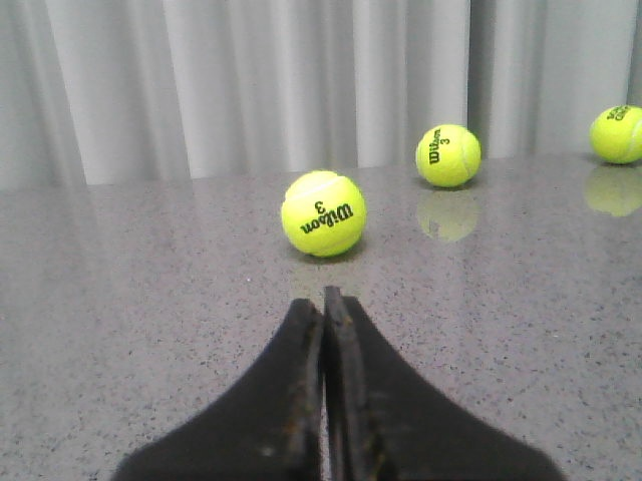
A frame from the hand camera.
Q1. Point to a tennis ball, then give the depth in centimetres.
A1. <323, 213>, 36.3 cm

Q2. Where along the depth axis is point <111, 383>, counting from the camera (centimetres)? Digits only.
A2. 26.5

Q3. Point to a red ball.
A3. No red ball visible

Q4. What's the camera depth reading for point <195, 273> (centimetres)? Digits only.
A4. 38.5

